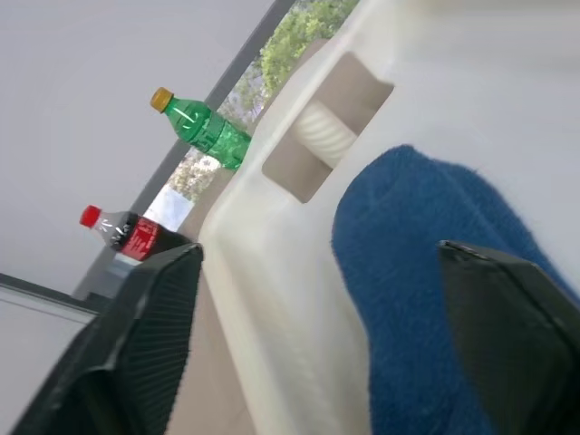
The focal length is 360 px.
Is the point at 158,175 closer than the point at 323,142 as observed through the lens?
No

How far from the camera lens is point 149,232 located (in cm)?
52.5

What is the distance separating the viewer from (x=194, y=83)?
735mm

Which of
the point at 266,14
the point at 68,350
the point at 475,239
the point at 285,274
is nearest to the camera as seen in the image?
the point at 68,350

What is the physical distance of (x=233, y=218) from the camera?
0.285m

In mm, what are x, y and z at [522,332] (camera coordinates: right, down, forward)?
(44, 21, 66)

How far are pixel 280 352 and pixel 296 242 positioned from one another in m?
0.097

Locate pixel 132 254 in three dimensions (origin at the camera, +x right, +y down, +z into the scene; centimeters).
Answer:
(-22.5, 5.4, 53.0)

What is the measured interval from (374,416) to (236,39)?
0.754 metres

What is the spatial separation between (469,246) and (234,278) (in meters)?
0.171

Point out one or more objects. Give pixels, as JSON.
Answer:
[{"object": "blue sock", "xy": [427, 289]}]

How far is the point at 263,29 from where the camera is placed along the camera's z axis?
2.421 feet

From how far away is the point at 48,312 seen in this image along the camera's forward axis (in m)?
0.803

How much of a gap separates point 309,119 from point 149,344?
0.796ft

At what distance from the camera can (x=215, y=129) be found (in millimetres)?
491

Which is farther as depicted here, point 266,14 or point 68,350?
point 266,14

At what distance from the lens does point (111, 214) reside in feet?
1.732

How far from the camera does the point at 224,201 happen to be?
28.8 cm
